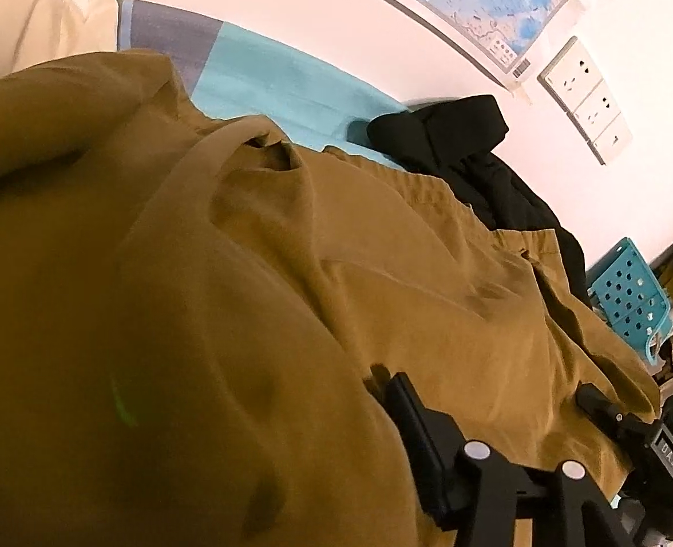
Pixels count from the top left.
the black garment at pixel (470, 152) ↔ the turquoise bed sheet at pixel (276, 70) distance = 20.0 cm
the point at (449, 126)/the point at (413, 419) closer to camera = the point at (413, 419)
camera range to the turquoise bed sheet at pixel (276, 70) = 28.7 cm
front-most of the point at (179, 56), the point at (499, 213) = the point at (179, 56)
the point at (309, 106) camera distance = 32.0 cm
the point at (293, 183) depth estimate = 13.8 cm
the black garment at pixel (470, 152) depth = 31.4 cm
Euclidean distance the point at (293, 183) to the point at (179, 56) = 22.4 cm
